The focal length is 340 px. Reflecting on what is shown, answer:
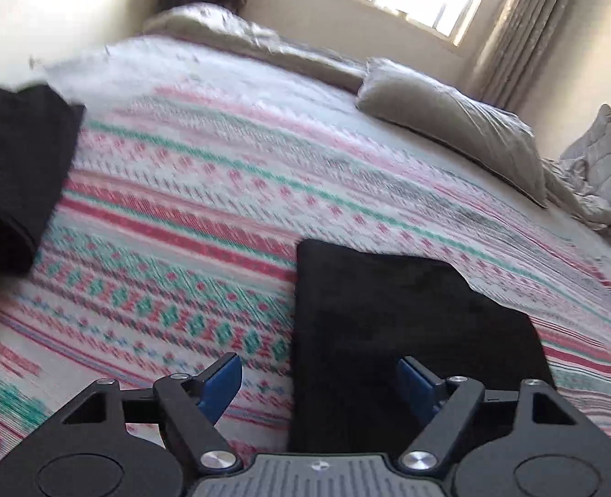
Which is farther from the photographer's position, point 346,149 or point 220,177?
point 346,149

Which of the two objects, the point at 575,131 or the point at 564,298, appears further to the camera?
the point at 575,131

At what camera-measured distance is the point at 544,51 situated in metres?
1.809

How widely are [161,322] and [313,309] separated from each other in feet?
0.317

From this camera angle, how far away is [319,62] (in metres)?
0.969

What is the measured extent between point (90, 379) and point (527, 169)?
110.3 centimetres

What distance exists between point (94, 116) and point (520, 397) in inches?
19.11

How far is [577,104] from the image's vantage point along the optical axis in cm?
155.4

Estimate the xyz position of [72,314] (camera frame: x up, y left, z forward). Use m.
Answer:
(-0.036, 0.144, 0.171)

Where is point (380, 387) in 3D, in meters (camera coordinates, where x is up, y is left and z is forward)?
(-0.081, -0.044, 0.184)

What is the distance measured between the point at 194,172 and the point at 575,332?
21.26 inches

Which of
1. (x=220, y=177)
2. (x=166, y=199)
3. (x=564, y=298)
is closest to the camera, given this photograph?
(x=166, y=199)

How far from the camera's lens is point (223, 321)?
0.208m

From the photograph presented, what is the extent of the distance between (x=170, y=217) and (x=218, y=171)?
10.0 centimetres

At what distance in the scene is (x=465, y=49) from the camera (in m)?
1.996

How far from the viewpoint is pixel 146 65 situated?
587 millimetres

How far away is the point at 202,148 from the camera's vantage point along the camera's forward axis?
0.373 metres

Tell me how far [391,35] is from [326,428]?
2499 millimetres

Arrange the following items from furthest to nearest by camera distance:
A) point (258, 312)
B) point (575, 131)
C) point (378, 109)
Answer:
point (575, 131)
point (378, 109)
point (258, 312)

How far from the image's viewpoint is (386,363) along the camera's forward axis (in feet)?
0.651

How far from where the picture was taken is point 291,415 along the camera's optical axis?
6.48 inches

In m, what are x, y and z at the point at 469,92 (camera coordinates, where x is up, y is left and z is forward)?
(1.144, -1.147, 2.049)

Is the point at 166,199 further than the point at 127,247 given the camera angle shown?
Yes
